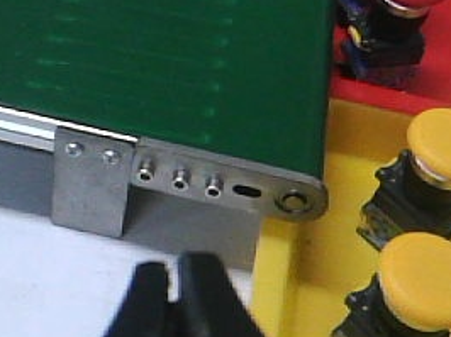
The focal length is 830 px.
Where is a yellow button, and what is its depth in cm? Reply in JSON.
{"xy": [433, 288], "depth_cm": 29.6}
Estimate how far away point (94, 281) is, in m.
0.369
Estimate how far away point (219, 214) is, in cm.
40.1
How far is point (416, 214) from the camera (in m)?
0.365
